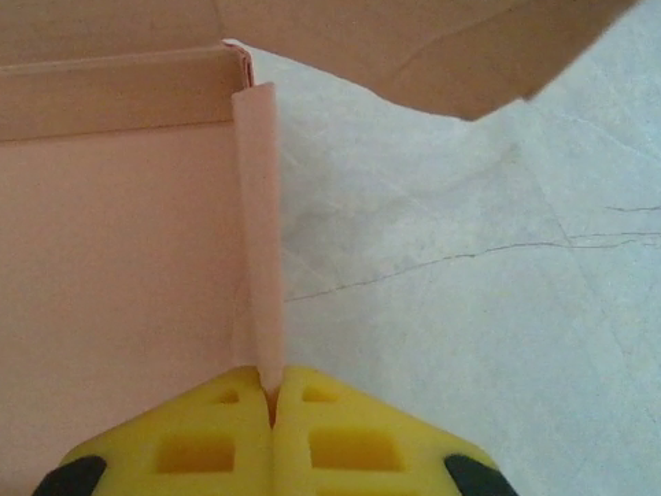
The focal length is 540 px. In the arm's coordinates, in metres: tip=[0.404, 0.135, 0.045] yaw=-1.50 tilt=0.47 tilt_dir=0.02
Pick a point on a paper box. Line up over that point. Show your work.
Paper box: pixel (55, 247)
Going straight down, the gripper lands at: (269, 353)
Gap right in the image ≈ -0.048 m
Gap up in the image ≈ 0.023 m
Image right, in the arm's axes = (cos(yaw), sin(yaw)) = (cos(-1.50), sin(-1.50)) = (0.071, -0.997)
Image up, in the arm's axes = (-sin(yaw), cos(yaw)) = (0.997, 0.071)
Move = gap right · image right + gap up · image up = -0.048 · (0.071, -0.997) + 0.023 · (0.997, 0.071) = (0.020, 0.049) m
New position = tip + move = (0.404, 0.135) + (0.020, 0.049) = (0.424, 0.184) m
Length of the move = √(0.020² + 0.049²) = 0.053 m
Lined up to begin with (within 0.02 m)? 0.053 ≥ 0.02, so no
